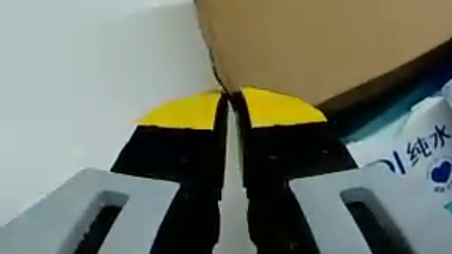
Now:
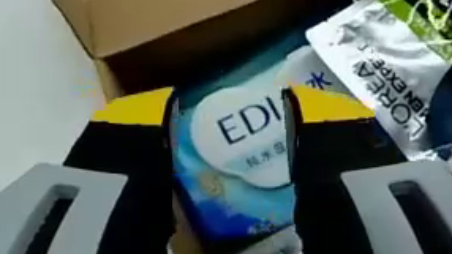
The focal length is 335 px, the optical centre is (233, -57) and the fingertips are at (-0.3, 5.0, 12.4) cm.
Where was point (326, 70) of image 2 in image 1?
out of view
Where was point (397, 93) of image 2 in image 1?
out of view
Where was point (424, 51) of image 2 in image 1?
out of view
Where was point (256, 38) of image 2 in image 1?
[385, 92]
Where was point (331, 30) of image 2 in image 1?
out of view
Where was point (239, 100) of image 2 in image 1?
[370, 154]
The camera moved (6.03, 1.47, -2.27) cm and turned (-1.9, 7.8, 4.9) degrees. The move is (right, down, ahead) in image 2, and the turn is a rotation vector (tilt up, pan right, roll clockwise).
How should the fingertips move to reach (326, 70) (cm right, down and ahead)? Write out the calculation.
Same point in image 1: out of view, so can't triangulate
Estimated depth ≈ 19.8 cm
Right of the camera ≈ 5.9 cm
Down from the camera ≈ 8.1 cm
Offset = (right, down, depth) − fingertips = (5.9, 8.1, 19.8) − (-0.3, 5.0, 12.4) = (6.2, 3.1, 7.4) cm
Is that point where the fingertips would close? no
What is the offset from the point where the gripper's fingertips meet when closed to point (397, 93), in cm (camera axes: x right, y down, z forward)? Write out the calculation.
Same point in image 1: out of view, so can't triangulate
Estimated depth ≈ 16.0 cm
Right of the camera ≈ 9.3 cm
Down from the camera ≈ 8.5 cm
Offset = (right, down, depth) − fingertips = (9.3, 8.5, 16.0) − (-0.3, 5.0, 12.4) = (9.6, 3.5, 3.6) cm
Is that point where the fingertips would close? no
